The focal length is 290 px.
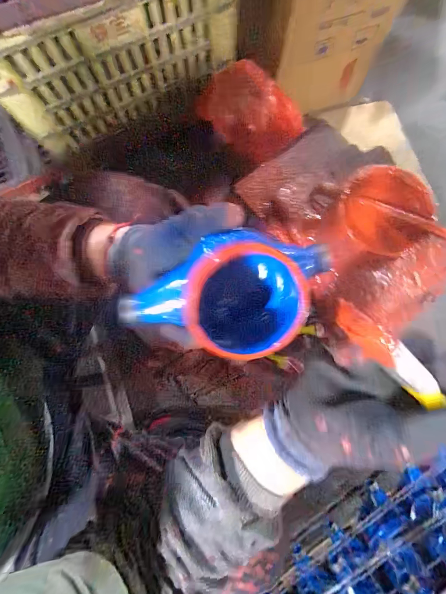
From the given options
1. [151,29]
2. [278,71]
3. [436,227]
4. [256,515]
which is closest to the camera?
[256,515]

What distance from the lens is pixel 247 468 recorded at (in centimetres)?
27.8

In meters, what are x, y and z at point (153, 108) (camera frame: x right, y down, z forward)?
(-0.164, -0.456, 0.632)

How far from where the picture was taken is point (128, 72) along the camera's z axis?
54.0 cm

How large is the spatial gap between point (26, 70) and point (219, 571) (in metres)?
0.72

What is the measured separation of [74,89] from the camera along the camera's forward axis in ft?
1.74

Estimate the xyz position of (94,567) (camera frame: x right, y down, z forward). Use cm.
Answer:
(-10.1, 20.8, 26.3)

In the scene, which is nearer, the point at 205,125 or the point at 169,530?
the point at 169,530

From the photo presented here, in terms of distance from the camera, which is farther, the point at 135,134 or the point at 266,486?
the point at 135,134

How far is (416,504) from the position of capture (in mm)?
580

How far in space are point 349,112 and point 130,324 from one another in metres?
1.10

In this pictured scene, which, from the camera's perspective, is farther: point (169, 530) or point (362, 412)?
point (169, 530)

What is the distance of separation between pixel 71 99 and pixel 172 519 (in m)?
0.71

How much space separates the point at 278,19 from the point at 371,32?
0.25 m

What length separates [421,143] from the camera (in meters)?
1.01

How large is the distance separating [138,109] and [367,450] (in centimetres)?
75.8

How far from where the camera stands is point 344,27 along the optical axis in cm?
61.9

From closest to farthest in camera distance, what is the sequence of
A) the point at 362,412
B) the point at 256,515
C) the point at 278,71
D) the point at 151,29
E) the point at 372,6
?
the point at 362,412
the point at 256,515
the point at 151,29
the point at 372,6
the point at 278,71

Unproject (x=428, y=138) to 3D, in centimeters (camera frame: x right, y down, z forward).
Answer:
(77.1, -60.7, 99.1)

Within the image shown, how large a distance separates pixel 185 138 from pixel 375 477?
0.88m

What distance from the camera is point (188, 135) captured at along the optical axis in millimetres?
703

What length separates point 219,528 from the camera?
0.27 meters

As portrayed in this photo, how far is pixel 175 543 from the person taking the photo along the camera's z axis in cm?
28.3
